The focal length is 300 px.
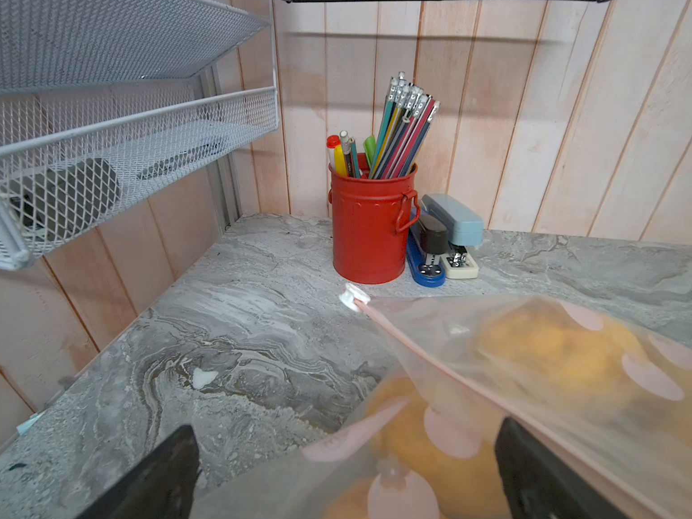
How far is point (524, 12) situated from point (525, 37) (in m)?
0.023

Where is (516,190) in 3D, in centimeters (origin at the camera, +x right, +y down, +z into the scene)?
(24.0, -9.1, 42.6)

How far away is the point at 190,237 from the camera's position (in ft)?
1.450

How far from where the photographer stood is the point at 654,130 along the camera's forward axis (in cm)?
37.3

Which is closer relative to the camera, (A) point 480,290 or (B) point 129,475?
(B) point 129,475

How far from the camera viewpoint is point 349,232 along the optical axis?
1.059ft

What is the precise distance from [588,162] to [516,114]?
0.117 m

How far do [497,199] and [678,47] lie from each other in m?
0.228

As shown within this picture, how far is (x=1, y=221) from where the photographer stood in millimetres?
129

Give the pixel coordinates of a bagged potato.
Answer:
[431, 447]

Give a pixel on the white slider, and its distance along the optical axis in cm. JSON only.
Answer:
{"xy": [351, 297], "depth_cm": 32.4}

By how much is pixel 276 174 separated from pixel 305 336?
282 millimetres

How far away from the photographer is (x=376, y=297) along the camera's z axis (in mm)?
324

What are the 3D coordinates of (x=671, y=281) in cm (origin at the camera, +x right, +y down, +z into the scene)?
(37.4, 2.4, 34.5)

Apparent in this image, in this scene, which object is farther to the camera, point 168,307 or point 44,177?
point 168,307

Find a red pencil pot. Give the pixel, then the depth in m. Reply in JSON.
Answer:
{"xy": [368, 228], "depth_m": 0.310}

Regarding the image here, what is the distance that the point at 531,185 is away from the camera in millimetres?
421

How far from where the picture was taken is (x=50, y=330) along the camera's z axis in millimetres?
280

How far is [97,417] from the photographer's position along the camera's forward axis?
218 millimetres

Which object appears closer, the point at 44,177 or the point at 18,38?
the point at 44,177
